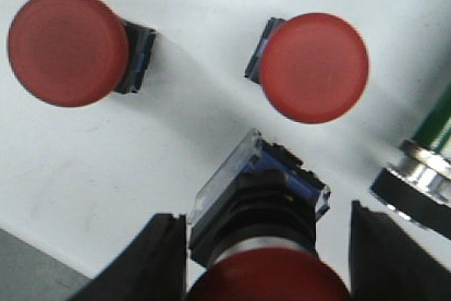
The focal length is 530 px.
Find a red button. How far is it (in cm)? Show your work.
Location: (68, 41)
Endpoints: (8, 47), (128, 47)
Span in pixels = 128 − 8 = 120 px
Real span ≈ 3.7 cm
Distance = focal length × real span ÷ span in pixels = 530 × 3.7 ÷ 120 = 16.3 cm
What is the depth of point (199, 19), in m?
0.251
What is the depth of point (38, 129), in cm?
25.2
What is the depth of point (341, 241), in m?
0.273
